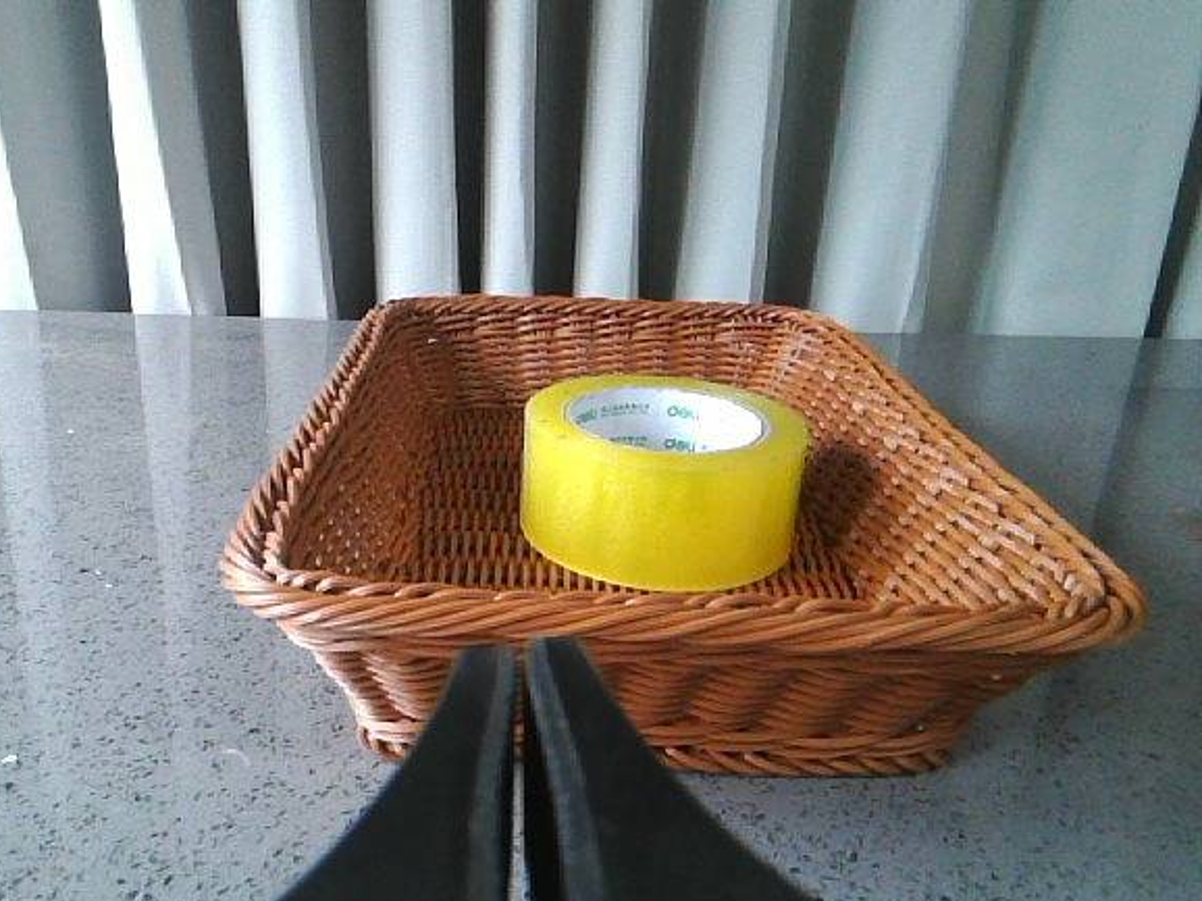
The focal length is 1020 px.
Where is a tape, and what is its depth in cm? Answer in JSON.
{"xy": [658, 479], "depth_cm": 35.6}
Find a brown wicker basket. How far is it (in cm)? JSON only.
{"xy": [936, 583], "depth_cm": 34.2}
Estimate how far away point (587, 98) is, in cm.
72.6
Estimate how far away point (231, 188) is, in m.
0.763
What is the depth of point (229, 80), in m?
0.740
